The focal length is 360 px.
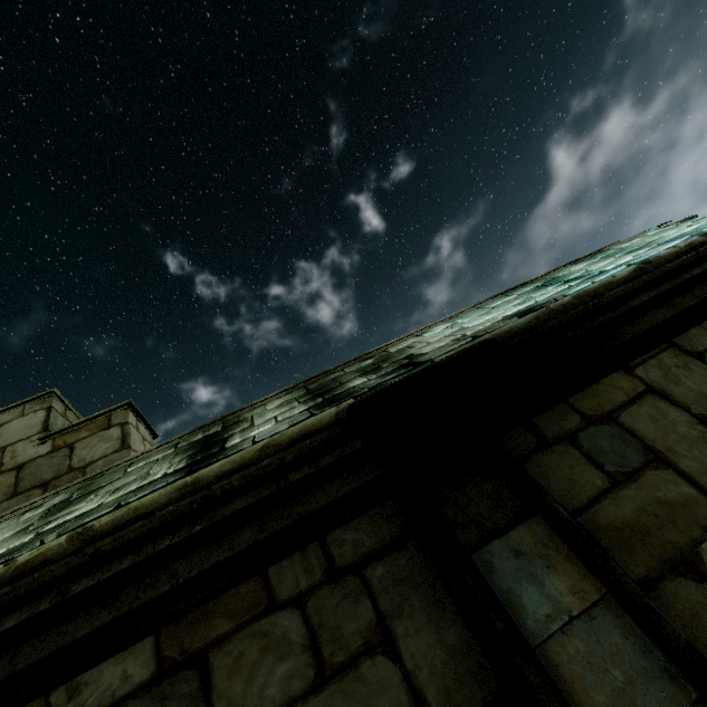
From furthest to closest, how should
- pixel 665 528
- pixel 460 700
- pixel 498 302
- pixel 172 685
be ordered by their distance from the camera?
pixel 498 302
pixel 665 528
pixel 172 685
pixel 460 700

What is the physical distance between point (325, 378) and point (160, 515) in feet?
7.76

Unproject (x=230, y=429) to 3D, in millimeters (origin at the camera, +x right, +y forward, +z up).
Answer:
(-1113, 3234, -692)

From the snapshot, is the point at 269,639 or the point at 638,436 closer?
the point at 269,639

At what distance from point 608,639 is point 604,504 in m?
0.55

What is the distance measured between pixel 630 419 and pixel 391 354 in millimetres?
2192

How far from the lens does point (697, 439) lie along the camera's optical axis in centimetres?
166

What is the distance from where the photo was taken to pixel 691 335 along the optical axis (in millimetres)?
2102

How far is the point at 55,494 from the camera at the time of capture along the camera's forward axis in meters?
3.22

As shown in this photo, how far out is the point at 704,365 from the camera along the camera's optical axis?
194 cm

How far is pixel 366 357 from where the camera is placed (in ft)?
13.0

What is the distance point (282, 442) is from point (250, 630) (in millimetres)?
701

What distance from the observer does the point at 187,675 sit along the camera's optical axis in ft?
4.19

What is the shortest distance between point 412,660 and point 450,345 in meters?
2.15

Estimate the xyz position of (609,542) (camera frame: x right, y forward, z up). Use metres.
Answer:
(1.02, 1.41, -0.75)

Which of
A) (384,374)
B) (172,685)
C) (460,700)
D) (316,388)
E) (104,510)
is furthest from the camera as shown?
(316,388)

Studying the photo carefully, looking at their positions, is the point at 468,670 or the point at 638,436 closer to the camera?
the point at 468,670

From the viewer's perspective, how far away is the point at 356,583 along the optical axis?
4.65ft

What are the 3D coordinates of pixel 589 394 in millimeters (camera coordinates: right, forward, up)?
(1254, 1900, -223)

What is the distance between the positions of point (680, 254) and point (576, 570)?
6.97ft

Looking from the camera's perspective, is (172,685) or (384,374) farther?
(384,374)

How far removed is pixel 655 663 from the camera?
3.46 feet

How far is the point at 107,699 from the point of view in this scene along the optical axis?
1.25 m
